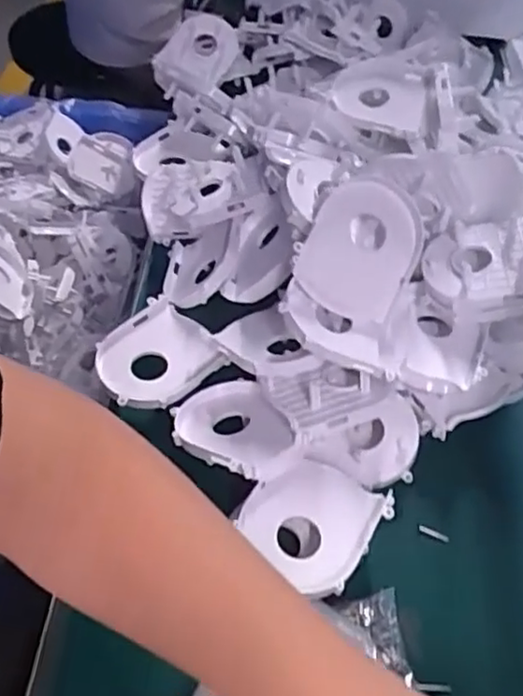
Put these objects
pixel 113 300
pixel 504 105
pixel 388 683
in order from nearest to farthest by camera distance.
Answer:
pixel 388 683 → pixel 504 105 → pixel 113 300

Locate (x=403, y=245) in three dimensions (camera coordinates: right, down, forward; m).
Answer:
(0.084, -0.061, 0.384)

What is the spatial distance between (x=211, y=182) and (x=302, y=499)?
252 millimetres

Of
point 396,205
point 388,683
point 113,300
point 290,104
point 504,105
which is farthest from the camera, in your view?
point 113,300

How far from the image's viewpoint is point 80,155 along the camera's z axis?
2.662ft

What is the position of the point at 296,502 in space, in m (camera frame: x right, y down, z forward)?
(0.019, 0.084, 0.366)

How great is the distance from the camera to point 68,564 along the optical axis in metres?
0.29

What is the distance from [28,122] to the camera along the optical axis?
81.0cm

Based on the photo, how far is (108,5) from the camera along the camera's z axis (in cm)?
101.5

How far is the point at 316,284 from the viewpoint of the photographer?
1.266 ft

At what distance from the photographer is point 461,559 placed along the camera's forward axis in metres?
0.38

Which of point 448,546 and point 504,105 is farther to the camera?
point 504,105

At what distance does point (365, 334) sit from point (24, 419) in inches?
7.64

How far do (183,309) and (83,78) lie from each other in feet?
3.06

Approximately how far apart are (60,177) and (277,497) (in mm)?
571

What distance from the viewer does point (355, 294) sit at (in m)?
0.38

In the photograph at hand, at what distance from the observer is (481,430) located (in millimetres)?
401

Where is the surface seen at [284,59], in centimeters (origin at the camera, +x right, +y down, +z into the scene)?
(2.2, -27.8, 61.9)

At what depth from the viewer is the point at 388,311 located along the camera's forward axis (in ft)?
1.26

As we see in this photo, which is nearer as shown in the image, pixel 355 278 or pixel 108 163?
pixel 355 278

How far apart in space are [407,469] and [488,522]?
5.7 cm

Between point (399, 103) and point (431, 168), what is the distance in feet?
0.42

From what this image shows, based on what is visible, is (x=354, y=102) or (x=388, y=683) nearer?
(x=388, y=683)
